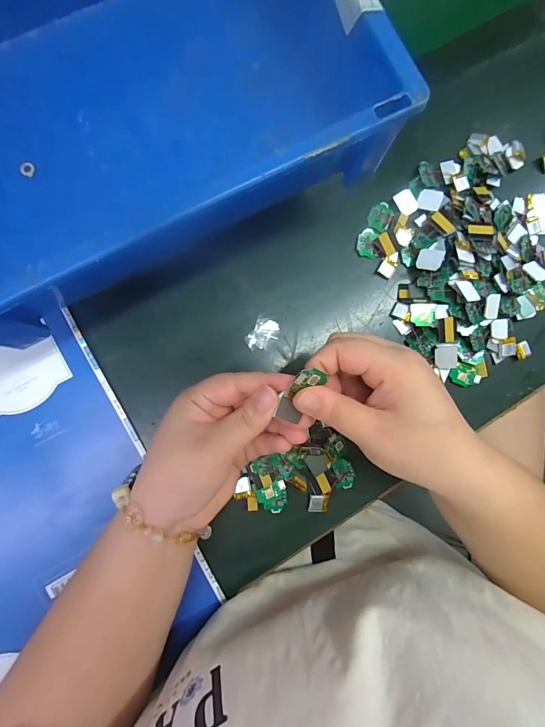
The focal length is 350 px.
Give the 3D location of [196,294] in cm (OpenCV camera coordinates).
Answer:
(-6.7, -6.1, 30.6)

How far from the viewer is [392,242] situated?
0.32 m

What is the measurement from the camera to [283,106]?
24.7 cm

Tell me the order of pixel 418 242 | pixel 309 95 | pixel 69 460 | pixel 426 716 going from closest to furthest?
pixel 426 716 → pixel 309 95 → pixel 69 460 → pixel 418 242

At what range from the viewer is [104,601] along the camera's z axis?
217 mm

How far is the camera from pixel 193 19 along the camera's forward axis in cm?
25.0

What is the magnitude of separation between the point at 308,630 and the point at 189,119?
1.140ft

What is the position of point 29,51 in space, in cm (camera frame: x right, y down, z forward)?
(-16.9, -21.7, 24.3)

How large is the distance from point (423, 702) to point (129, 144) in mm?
365

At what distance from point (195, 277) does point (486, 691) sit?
32.0 centimetres

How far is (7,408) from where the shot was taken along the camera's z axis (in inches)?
11.17

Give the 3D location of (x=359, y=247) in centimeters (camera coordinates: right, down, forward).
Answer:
(8.0, -10.6, 31.9)

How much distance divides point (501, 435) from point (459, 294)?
0.677 ft

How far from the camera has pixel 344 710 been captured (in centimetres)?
16.7

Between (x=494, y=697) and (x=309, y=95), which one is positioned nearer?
(x=494, y=697)

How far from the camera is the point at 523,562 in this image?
0.24m

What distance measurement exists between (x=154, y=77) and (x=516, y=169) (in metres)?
0.33

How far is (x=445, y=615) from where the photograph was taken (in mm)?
212

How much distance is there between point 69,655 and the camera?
217mm

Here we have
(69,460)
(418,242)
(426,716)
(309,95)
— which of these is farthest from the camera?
(418,242)

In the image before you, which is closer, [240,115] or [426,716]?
[426,716]

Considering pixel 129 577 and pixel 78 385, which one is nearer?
pixel 129 577

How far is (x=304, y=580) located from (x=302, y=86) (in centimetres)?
39.0
